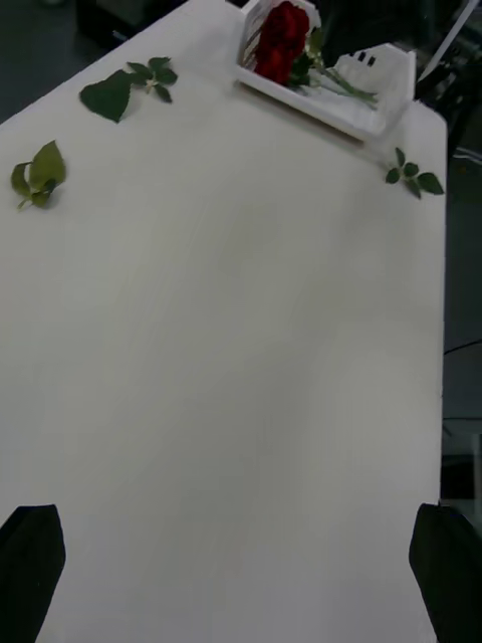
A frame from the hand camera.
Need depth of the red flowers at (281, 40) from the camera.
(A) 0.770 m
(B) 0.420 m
A

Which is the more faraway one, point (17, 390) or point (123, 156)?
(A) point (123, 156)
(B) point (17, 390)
A

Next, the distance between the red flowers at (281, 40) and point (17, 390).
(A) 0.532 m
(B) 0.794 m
B

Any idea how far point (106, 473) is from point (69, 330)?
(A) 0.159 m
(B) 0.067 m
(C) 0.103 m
A

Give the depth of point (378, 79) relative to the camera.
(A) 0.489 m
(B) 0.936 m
B

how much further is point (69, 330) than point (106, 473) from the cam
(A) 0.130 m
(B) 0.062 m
B

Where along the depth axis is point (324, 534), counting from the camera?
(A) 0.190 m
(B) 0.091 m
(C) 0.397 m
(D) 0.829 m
C

